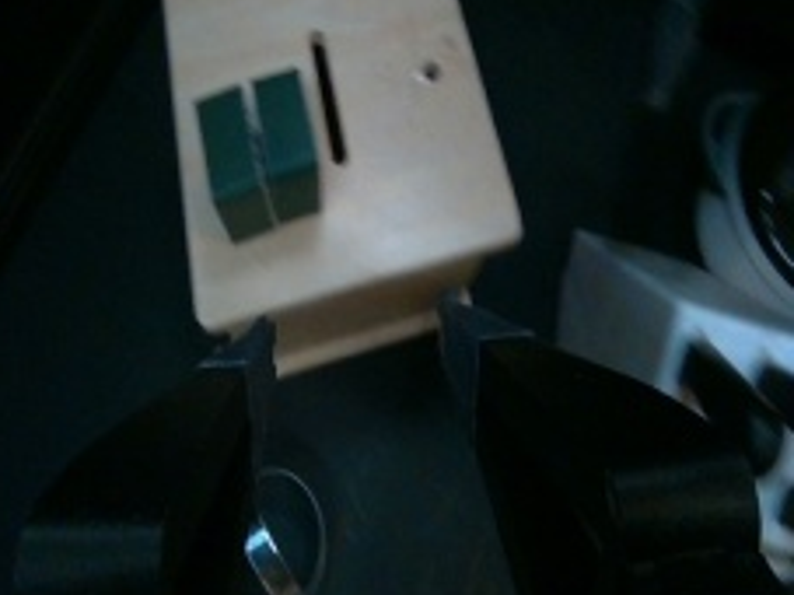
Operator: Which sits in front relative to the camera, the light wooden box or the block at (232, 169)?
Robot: the block
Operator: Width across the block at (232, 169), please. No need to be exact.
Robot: about 2 cm
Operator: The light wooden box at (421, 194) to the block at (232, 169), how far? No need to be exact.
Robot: about 9 cm
